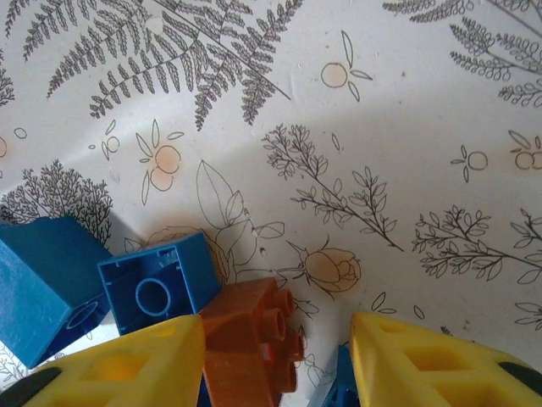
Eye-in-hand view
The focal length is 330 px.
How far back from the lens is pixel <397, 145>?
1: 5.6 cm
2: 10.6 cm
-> 2
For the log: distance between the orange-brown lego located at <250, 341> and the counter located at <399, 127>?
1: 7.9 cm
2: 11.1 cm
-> 1
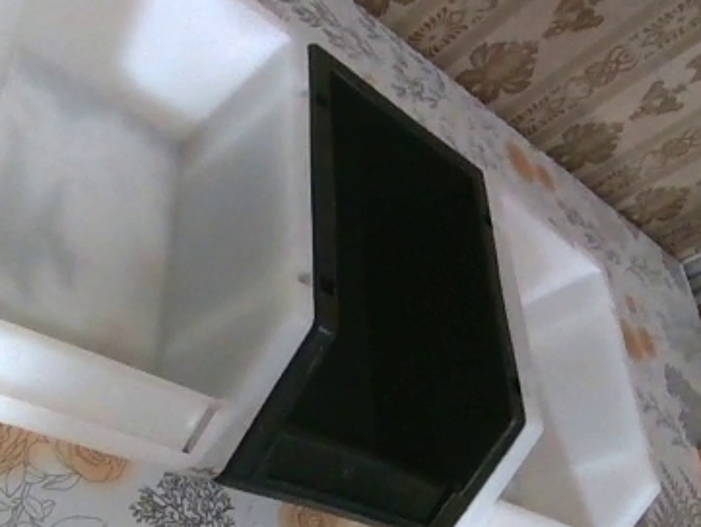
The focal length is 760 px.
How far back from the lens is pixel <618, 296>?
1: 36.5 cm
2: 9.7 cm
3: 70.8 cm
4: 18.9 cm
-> 3
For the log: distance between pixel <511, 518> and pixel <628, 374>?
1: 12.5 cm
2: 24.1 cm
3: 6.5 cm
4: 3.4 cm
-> 1
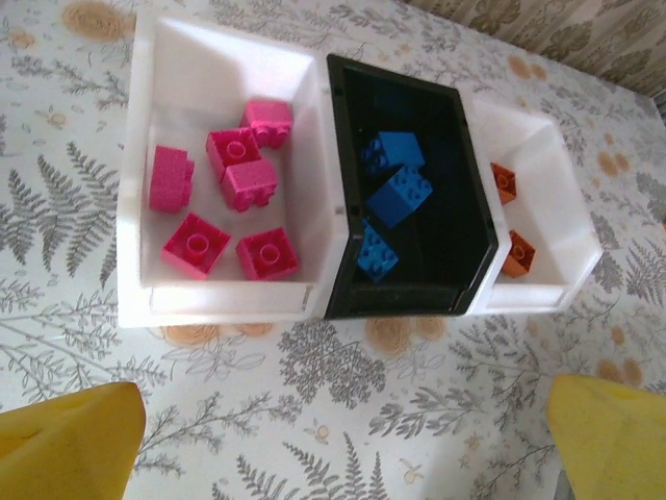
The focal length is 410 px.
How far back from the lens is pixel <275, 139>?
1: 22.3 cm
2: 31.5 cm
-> 2
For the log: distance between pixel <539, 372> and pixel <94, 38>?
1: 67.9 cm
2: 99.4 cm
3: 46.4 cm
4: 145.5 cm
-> 3
